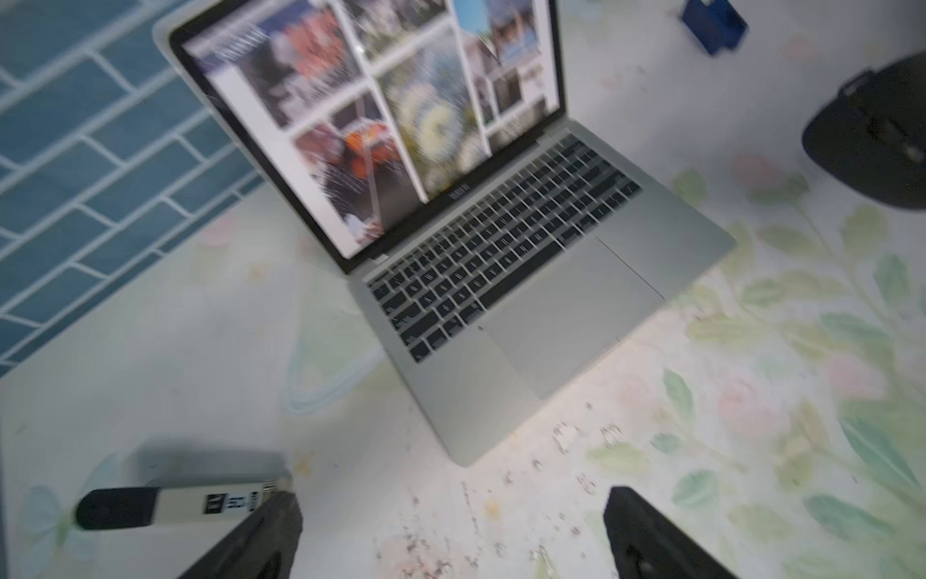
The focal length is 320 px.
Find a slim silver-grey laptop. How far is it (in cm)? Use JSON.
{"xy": [509, 246], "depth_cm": 31.7}
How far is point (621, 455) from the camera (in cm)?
25.1
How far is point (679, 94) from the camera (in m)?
0.351
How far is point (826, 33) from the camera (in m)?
0.346
